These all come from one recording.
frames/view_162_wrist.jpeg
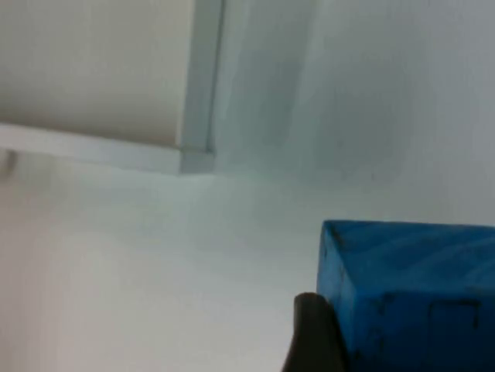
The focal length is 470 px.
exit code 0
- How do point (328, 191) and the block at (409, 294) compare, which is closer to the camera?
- the block at (409, 294)
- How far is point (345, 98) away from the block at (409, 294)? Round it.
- 0.21 m
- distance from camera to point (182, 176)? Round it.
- 0.28 m
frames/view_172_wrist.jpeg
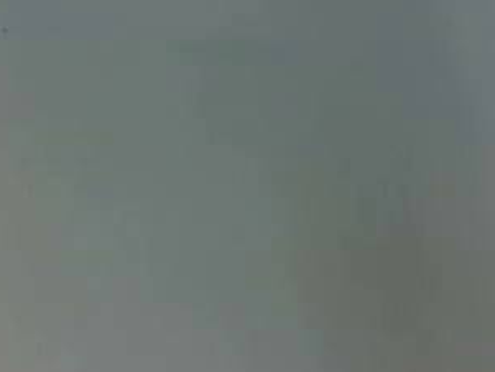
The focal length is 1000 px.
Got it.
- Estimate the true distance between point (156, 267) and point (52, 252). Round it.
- 0.04 m
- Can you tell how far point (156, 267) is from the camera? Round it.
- 0.35 m
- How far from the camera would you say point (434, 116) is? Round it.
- 0.37 m
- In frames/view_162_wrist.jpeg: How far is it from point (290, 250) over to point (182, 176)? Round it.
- 0.08 m
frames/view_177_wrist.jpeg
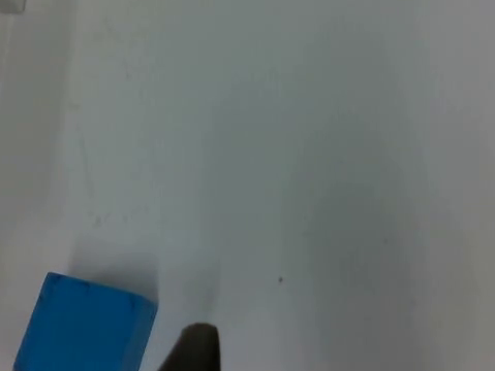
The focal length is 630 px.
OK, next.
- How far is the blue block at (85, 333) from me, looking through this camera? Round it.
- 0.30 m
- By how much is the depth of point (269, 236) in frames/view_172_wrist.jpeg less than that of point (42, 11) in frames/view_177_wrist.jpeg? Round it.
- 0.06 m
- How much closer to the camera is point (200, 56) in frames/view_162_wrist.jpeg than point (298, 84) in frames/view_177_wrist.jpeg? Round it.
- 0.10 m
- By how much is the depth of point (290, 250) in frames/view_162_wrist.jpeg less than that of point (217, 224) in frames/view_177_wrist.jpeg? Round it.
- 0.09 m
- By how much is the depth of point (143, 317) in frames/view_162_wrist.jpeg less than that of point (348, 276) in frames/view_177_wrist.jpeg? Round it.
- 0.06 m
